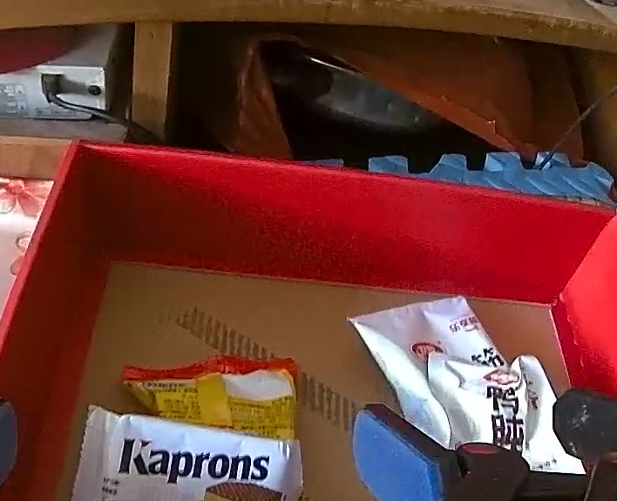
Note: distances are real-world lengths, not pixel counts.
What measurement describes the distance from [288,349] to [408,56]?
235 mm

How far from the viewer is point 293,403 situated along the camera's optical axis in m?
0.267

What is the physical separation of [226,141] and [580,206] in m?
0.218

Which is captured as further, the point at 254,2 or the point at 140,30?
the point at 140,30

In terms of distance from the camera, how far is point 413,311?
0.317 metres

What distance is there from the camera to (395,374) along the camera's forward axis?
28.3cm

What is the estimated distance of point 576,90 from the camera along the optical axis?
0.594 meters

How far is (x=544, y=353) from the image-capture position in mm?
332

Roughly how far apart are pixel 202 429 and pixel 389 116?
12.47 inches

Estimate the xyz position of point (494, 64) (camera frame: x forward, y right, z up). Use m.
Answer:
(0.465, 0.144, 0.138)

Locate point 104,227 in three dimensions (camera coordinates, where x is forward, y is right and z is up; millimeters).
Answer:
(310, -100, 11)

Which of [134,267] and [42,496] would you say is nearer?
[42,496]

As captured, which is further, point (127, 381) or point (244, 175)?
point (244, 175)

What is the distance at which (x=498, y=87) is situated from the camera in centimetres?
46.0

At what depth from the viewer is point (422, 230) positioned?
32.1 centimetres

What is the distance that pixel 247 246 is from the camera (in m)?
0.323

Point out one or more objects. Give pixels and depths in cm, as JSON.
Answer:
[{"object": "yellow snack packet", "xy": [216, 391], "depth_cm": 26.0}, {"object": "red open box", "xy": [278, 217], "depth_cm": 31.3}]

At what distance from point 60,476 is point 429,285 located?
20.8cm
